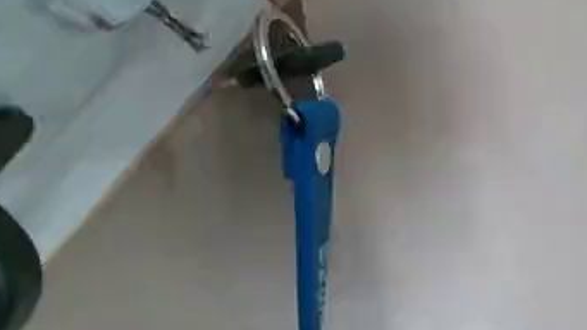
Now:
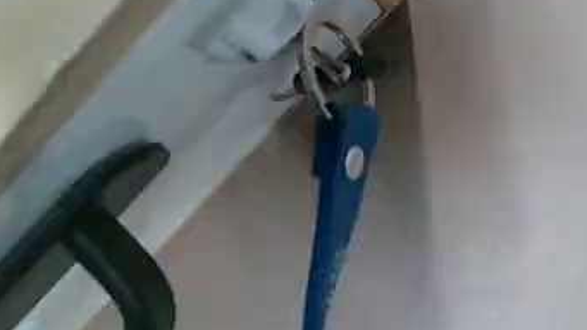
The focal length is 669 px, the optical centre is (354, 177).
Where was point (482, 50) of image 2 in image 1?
[374, 40]
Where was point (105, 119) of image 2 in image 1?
out of view
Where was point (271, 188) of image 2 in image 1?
[175, 181]
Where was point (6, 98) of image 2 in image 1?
out of view
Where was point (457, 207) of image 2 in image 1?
[357, 192]
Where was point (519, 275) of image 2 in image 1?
[419, 256]
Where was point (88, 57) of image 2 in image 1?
out of view
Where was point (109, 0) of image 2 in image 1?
out of view
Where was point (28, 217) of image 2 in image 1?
out of view
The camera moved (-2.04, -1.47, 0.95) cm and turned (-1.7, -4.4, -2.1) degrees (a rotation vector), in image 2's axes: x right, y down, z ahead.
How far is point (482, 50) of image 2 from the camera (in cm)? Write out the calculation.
Match in image 1: (374, 40)
Lens distortion: small
Without the rotation = (374, 40) rotated by (1.7, 4.4, 2.1) degrees = (431, 20)
Parallax in x = 431 - 482 = -51 px
Pixels from centre = 431 - 354 = 77 px
Depth = (focal length * move right - pixels from centre * move ahead) / parallax = (669 * (-2.04) - 77 * 0.95) / (-51) = (-1364.76 - 73.15) / (-51) = -1437.91 / (-51) = 28.2 cm
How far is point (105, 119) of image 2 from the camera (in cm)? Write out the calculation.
Match in image 1: out of view, so can't triangulate
Depth by eye ≈ 11.3 cm
